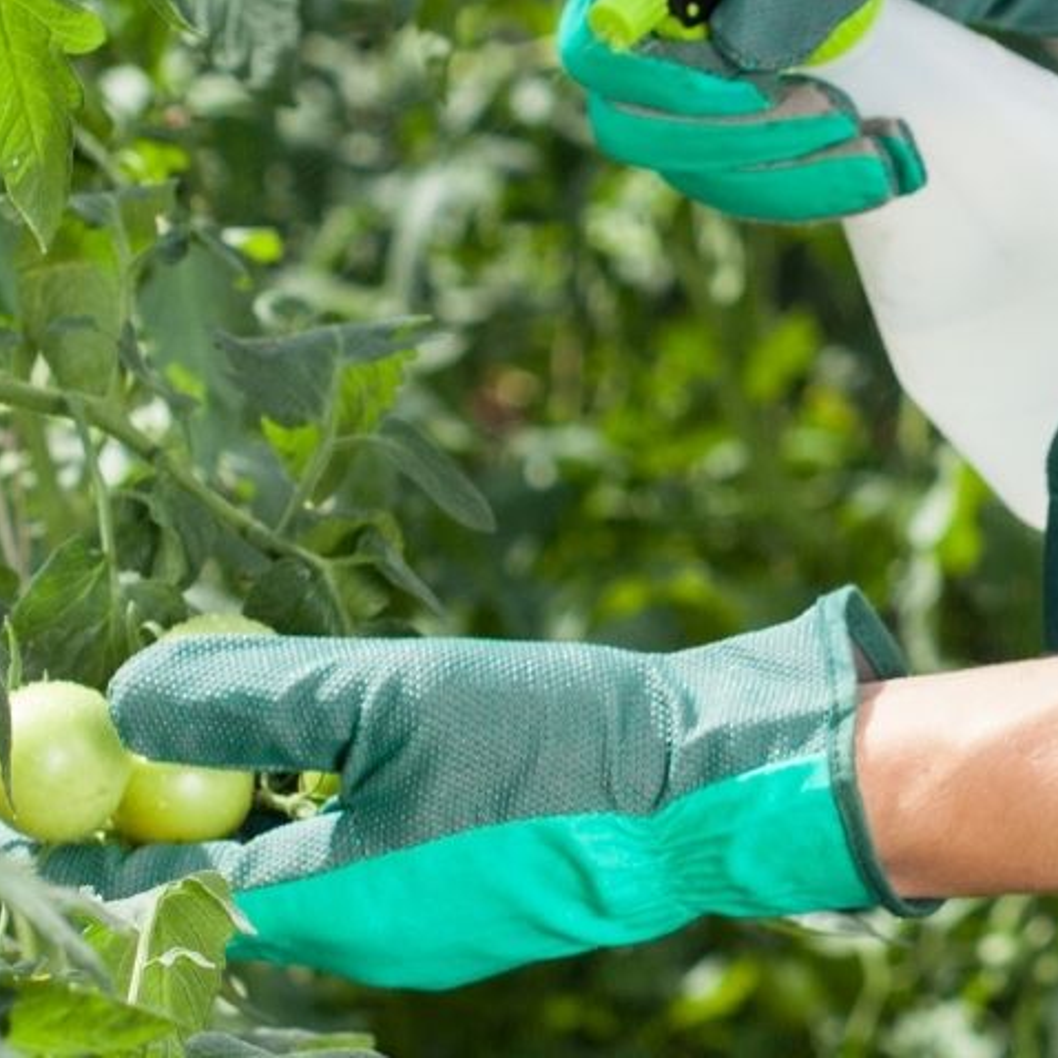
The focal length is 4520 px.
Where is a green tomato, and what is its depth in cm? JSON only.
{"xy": [54, 764], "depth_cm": 121.1}
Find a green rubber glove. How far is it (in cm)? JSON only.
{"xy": [516, 791], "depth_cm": 123.9}
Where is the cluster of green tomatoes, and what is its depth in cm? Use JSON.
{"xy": [76, 775], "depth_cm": 121.4}
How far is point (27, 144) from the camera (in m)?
1.170
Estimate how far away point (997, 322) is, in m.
1.550
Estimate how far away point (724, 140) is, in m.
1.476
